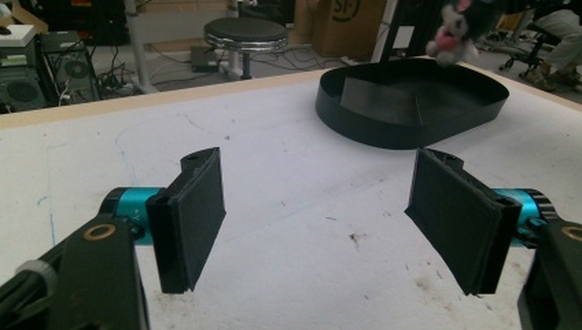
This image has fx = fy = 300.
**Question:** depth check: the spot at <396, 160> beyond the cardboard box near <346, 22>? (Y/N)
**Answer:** N

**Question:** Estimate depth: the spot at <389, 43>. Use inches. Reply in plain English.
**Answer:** It's 16.0 in away.

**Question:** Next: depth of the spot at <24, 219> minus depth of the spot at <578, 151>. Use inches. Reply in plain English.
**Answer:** -6.2 in.

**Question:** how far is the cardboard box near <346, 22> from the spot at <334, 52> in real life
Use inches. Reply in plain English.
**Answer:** That's roughly 10.0 in.

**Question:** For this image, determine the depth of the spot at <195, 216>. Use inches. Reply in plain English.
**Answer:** Around 3.2 in.

